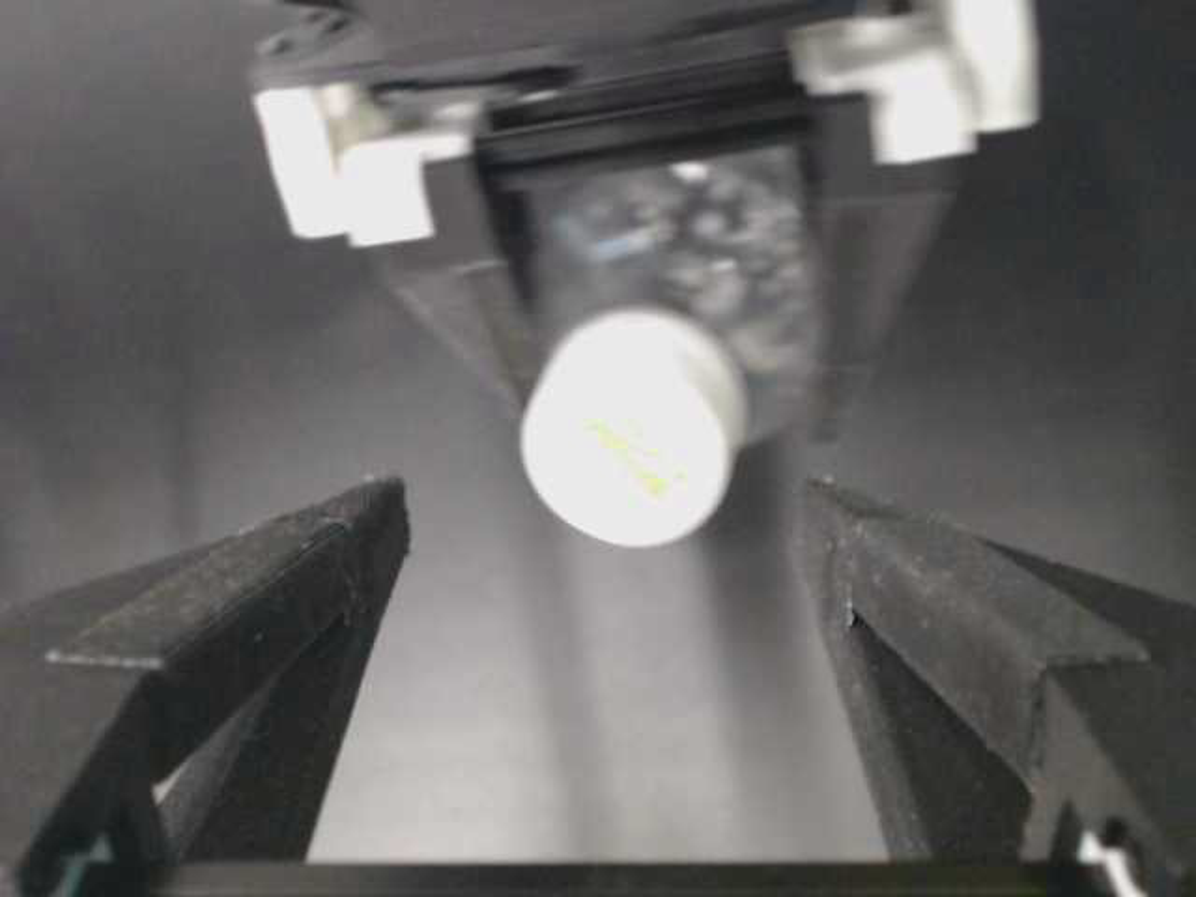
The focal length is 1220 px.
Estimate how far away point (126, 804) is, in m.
0.084
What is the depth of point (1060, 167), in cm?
34.0
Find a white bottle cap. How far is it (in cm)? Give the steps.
Pixel: (638, 410)
Edges: (584, 531), (688, 322)
Size in pixels = sqrt((688 - 584)^2 + (531 - 322)^2) = 233 px
Actual size: about 3.8 cm
Distance from the camera = focal length * actual size / size in pixels = 1220 * 3.8 / 233 = 19.9 cm
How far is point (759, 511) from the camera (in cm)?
38.9
